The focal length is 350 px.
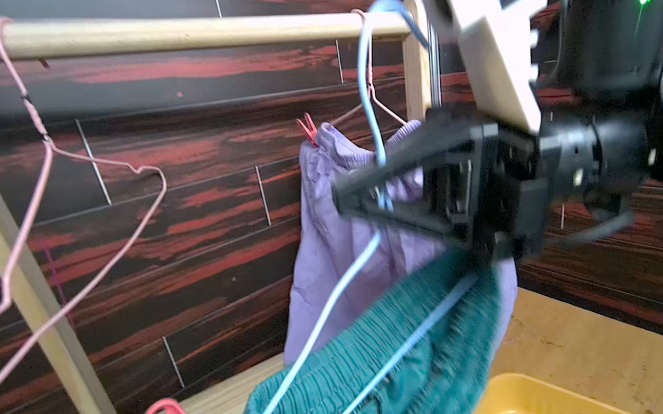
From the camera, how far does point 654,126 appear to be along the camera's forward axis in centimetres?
18.0

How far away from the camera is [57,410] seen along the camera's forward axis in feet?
1.852

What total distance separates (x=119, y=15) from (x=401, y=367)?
56.7cm

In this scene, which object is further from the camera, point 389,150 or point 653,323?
point 653,323

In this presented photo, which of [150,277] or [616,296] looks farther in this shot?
[616,296]

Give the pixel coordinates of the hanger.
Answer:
(337,291)

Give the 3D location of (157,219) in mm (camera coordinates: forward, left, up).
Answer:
(607, 266, -22)

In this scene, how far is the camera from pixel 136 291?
604mm

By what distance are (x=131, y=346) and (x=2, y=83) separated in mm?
371

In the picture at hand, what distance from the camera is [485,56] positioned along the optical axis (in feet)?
0.555

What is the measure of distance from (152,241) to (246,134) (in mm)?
225

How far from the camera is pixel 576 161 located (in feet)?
0.559

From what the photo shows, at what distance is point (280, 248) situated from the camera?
0.741 m

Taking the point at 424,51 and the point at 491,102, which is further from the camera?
the point at 424,51

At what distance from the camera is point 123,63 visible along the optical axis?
0.555 meters

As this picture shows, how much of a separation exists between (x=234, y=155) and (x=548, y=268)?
0.726 meters

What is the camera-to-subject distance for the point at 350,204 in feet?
0.595

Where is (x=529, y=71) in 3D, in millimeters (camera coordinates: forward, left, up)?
(165, -97, 62)
